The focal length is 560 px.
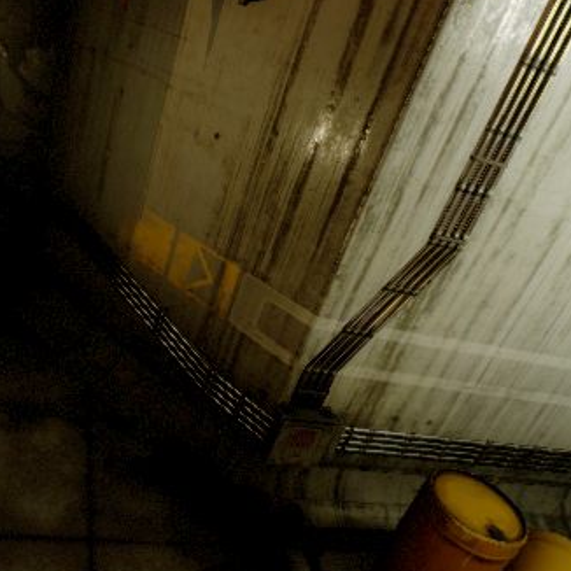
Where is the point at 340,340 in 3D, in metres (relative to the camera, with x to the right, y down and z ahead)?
(0.43, 0.49, 4.93)

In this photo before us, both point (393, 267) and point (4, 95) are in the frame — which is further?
point (4, 95)

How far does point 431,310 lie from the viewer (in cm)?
511

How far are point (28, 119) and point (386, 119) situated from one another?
4.44 m

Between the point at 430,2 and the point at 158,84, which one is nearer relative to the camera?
the point at 430,2

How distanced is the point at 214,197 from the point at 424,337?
2271 millimetres

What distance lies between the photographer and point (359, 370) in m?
5.20

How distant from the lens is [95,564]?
4140 millimetres

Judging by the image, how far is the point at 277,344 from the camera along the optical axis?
503 cm

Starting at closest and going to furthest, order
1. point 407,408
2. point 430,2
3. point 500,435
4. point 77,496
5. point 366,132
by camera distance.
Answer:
1. point 430,2
2. point 366,132
3. point 77,496
4. point 407,408
5. point 500,435

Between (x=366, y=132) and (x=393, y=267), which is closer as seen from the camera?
(x=366, y=132)

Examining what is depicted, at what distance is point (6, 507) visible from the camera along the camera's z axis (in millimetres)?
4259

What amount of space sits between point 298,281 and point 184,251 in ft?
4.39

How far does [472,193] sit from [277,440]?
8.50ft

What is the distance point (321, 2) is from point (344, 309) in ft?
7.70

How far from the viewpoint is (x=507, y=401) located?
19.6 feet

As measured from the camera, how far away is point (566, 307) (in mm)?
5575

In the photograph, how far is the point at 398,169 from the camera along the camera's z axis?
4.36 meters

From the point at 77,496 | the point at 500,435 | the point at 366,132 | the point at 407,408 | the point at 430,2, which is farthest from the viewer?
the point at 500,435

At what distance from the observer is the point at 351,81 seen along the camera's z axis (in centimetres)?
435

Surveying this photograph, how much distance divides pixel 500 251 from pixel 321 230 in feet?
4.99

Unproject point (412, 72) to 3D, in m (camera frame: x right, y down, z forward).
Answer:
(0.82, -1.43, 4.11)

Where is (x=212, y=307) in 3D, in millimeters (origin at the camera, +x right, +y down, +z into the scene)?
(-736, 222, 5400)
